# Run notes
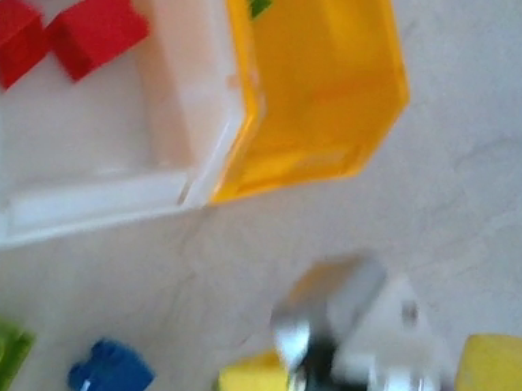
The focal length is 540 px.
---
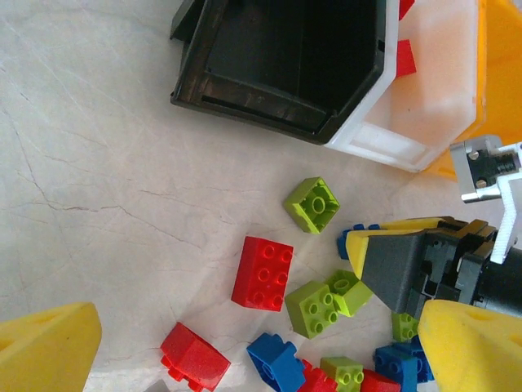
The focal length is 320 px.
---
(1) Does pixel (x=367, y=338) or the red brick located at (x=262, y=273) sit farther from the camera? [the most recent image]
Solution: pixel (x=367, y=338)
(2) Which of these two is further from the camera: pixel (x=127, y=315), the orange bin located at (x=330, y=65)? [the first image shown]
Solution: orange bin located at (x=330, y=65)
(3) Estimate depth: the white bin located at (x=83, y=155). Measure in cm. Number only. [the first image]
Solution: 27.5
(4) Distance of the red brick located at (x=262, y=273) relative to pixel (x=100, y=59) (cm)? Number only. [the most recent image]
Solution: 17.1
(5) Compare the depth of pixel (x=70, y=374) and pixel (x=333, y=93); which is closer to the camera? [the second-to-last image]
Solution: pixel (x=70, y=374)
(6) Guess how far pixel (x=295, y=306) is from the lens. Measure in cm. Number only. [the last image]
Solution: 24.4
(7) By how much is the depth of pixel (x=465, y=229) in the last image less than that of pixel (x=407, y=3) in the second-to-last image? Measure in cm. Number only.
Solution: 24.6
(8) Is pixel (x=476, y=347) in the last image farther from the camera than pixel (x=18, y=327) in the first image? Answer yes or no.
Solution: No
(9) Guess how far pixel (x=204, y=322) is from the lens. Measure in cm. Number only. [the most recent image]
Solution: 22.0
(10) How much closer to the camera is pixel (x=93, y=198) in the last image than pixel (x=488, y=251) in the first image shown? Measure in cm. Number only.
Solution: 31.6
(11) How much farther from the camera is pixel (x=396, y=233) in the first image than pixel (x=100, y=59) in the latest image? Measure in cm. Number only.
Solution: 23.8
